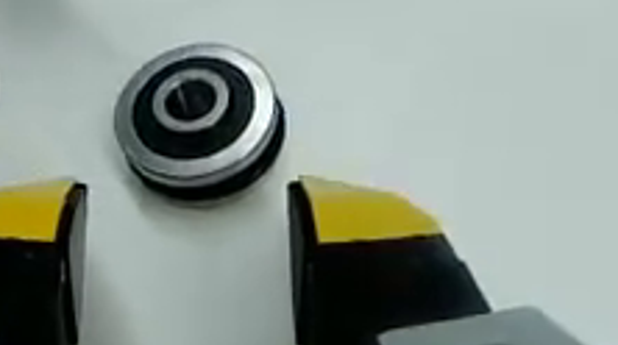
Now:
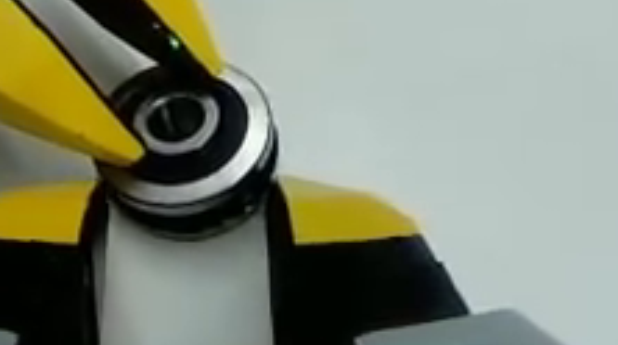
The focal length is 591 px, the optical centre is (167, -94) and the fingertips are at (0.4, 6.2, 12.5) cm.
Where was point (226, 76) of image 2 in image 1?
[235, 59]
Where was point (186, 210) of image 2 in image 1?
[199, 182]
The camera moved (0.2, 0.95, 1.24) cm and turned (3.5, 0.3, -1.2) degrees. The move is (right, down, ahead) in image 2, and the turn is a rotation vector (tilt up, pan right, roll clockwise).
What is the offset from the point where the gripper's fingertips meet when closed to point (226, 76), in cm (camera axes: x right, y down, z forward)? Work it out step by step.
Same point in image 1: (235, 59)
Lens distortion: small
Corrected for the turn = (235, 59) rotated by (-3.5, -0.3, 1.2) degrees = (229, 99)
Disparity in y = 99 - 76 = 23 px
Pixels from centre = 99 - (-94) = 193 px
Depth = (focal length * move down - pixels from centre * move ahead) / disparity = (591 * 0.95 - 193 * 1.24) / 23 = (561.45 - 239.32) / 23 = 322.13 / 23 = 14.0 cm
Right of the camera ≈ 1.4 cm
Down from the camera ≈ 4.2 cm
From the fingertips = (right, down, depth) - fingertips = (1.4, 4.2, 14.0) - (0.4, 6.2, 12.5) = (1.0, -2.0, 1.5) cm
Between the fingers? no
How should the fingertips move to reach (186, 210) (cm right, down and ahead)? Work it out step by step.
Same point in image 1: (199, 182)
Lens distortion: too large to triangulate
Depth by eye ≈ 11.2 cm
Right of the camera ≈ 0.4 cm
Down from the camera ≈ 6.4 cm
From the fingertips = (right, down, depth) - fingertips = (0.4, 6.4, 11.2) - (0.4, 6.2, 12.5) = (0.0, 0.2, -1.3) cm
Between the fingers? yes
